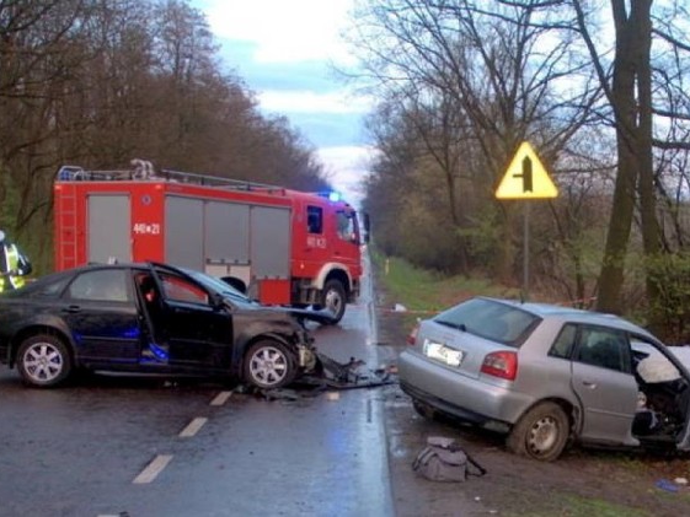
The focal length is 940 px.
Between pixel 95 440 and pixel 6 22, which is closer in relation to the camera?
pixel 95 440

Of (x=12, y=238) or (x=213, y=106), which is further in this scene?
(x=213, y=106)

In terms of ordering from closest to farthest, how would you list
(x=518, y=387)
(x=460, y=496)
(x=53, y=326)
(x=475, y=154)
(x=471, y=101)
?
(x=460, y=496) < (x=518, y=387) < (x=53, y=326) < (x=471, y=101) < (x=475, y=154)

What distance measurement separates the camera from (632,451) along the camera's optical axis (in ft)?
31.0

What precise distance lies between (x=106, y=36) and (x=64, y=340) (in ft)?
89.8

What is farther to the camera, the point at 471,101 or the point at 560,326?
the point at 471,101

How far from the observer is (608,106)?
743 inches

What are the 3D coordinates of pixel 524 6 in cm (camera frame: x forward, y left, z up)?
(1709, -330, 464)

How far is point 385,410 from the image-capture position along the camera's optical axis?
10.4 metres

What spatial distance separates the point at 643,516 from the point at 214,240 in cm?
1305

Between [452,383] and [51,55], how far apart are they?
83.1ft

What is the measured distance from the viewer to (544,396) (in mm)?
8488

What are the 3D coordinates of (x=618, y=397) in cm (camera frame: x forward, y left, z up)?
(883, -261, -133)

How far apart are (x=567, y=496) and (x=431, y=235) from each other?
1858 inches

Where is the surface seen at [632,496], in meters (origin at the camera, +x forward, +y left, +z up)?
(7.60, -2.37, -1.96)

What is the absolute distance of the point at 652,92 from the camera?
637 inches

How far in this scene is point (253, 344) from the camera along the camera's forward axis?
11.1 meters

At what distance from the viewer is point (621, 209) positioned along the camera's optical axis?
16233mm

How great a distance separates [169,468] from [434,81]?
102 feet

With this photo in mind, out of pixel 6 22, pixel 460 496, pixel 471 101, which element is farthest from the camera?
pixel 471 101

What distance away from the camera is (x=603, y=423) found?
8.80 meters

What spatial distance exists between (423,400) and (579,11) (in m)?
10.2

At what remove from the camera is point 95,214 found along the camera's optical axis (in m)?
17.7
